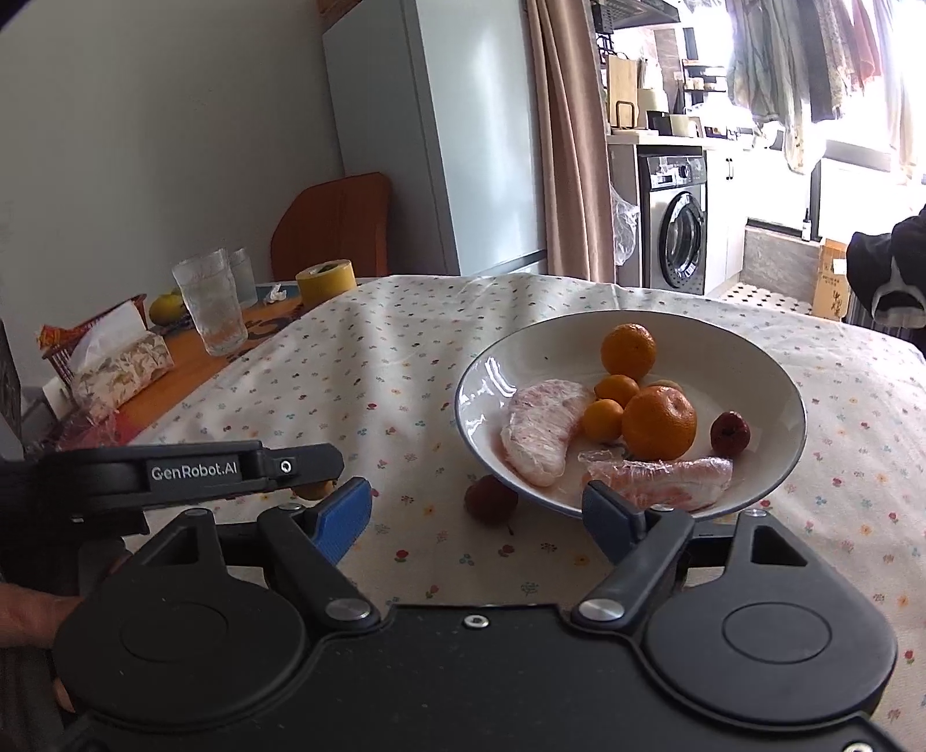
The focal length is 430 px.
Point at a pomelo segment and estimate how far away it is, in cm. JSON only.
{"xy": [541, 431], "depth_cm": 22.9}
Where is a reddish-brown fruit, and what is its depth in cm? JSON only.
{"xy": [491, 501], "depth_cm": 20.2}
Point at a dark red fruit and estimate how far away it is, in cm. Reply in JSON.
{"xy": [731, 434], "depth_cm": 20.2}
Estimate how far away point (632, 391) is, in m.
0.249
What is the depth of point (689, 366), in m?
0.272
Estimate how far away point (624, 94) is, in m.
1.312
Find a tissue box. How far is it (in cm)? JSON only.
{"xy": [119, 365], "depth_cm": 38.7}
